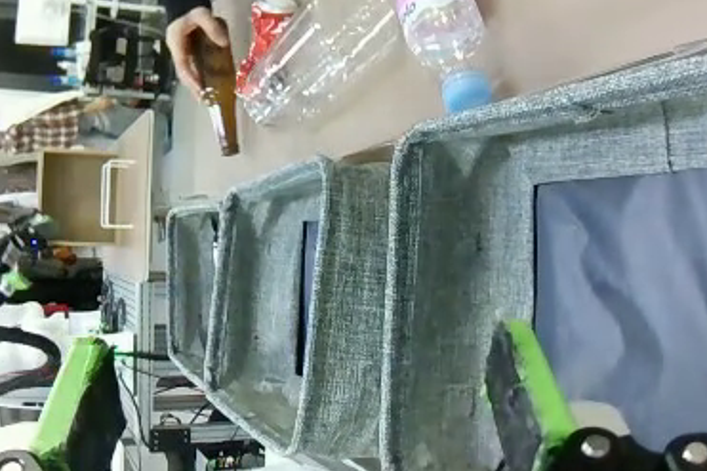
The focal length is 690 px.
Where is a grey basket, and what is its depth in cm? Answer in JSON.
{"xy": [323, 412], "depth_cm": 44.8}
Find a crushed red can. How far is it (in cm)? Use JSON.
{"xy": [271, 12], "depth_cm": 79.1}
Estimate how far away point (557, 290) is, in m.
0.38
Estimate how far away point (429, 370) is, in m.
0.41
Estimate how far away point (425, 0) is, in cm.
45.3
